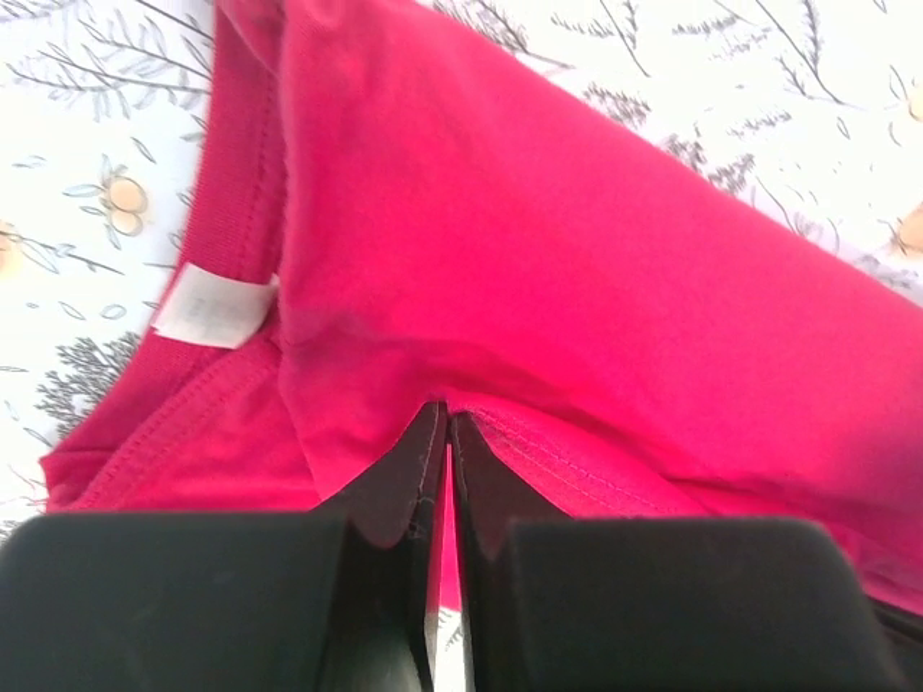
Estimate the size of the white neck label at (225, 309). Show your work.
True size: about 2.6 cm
Opposite edges: (164, 300), (265, 315)
Apparent size = sqrt((265 - 164)^2 + (315 - 300)^2) = 102 px
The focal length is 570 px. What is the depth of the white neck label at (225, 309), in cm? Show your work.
Distance from the camera = focal length * true size / apparent size = 570 * 2.6 / 102 = 14.5 cm
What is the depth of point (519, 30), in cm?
13.9
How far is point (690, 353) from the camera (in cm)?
16.7
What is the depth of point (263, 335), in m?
0.165
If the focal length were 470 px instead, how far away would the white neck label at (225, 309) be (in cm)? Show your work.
Distance from the camera = focal length * true size / apparent size = 470 * 2.6 / 102 = 12.0 cm
